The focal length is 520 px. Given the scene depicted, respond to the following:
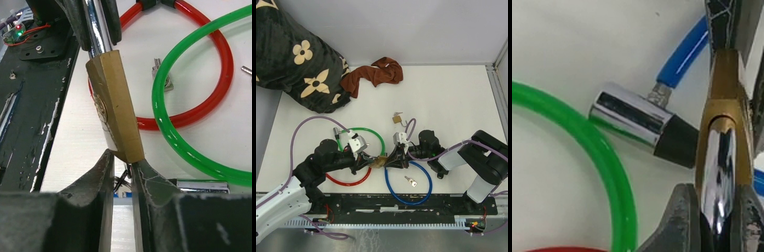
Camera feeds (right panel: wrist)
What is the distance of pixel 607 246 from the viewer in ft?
0.88

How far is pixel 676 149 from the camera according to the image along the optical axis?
26.6cm

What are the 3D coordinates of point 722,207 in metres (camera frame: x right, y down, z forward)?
(0.019, 0.019, 0.118)

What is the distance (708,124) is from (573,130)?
137mm

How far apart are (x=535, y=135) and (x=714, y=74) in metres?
0.14

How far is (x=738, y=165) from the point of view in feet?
0.46

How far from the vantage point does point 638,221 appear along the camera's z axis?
27.3 cm

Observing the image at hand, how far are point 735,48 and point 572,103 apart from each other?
127 millimetres

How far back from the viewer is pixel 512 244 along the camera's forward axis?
27.1 cm

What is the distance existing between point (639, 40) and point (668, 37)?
1.7 cm

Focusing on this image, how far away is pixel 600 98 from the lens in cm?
27.5

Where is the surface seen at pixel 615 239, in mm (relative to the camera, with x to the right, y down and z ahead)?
(-9, 53, 249)

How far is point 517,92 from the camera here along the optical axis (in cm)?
28.5

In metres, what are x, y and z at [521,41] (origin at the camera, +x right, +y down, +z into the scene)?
(-0.064, -0.047, 0.310)

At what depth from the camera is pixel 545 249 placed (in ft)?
0.86

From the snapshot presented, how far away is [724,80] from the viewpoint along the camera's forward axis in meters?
0.17

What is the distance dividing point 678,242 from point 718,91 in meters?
0.07

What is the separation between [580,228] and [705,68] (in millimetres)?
112
